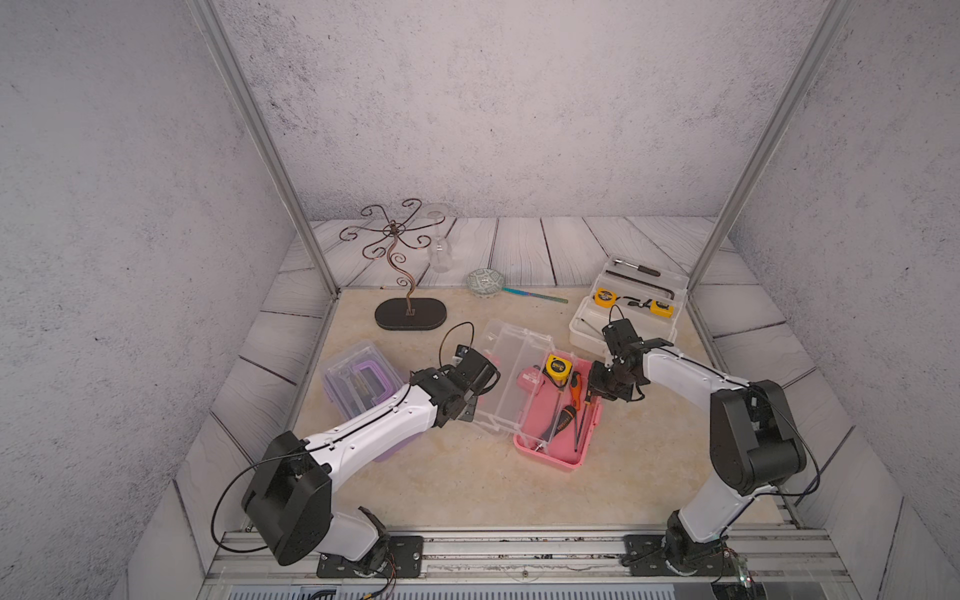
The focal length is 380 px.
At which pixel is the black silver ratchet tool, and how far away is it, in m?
(616, 261), 1.138 m
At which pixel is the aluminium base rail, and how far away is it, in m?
(805, 563), 0.734 m
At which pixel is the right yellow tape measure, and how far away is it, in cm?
(668, 312), 103.9 cm
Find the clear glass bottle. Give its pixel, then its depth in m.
(440, 253), 1.070 m
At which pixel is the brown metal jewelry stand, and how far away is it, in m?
(410, 313), 1.144 m
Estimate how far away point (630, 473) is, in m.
0.856
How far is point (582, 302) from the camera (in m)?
1.098
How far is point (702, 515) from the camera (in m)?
0.604
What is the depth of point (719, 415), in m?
0.490
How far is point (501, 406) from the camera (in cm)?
79.9
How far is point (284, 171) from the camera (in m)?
0.949
